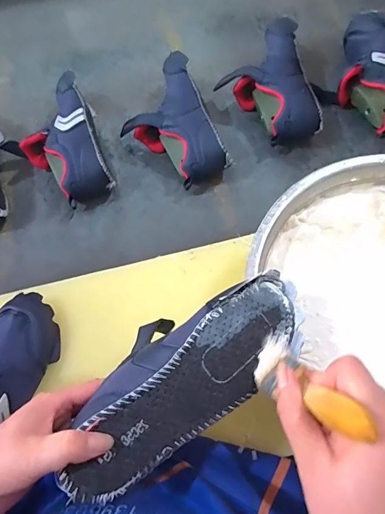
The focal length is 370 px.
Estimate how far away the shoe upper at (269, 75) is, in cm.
63.8
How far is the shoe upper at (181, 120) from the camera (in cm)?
61.4
